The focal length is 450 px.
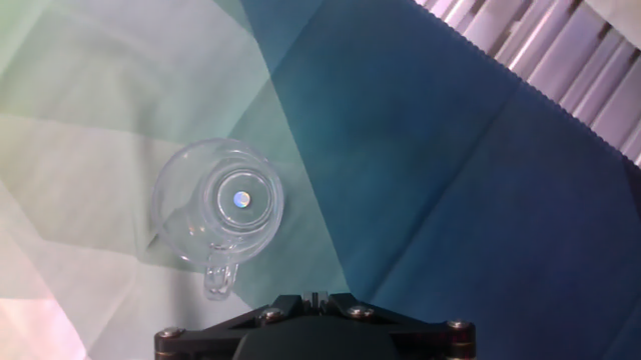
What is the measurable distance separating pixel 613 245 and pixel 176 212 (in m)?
0.429

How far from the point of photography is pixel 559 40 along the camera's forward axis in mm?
456

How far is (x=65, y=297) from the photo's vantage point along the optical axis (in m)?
0.430

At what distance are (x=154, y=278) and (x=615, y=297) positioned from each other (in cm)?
44.9

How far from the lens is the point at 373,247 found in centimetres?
44.3

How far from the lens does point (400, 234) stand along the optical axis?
17.47 inches

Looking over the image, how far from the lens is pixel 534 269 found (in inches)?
17.55

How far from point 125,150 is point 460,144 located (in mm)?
326

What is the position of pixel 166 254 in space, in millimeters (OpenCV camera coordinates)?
(-150, 75, 435)

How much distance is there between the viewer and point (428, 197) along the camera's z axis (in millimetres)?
446

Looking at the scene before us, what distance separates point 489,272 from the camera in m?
0.445

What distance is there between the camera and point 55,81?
0.438m

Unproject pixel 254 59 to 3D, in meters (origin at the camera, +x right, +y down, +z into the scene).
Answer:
(-0.068, -0.115, 0.445)

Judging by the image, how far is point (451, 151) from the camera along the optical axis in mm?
448

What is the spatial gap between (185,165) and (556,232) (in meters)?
0.369

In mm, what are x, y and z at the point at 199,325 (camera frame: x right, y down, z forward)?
(-118, 143, 433)

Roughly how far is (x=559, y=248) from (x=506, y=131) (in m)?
0.126

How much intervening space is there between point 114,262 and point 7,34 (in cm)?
24.5
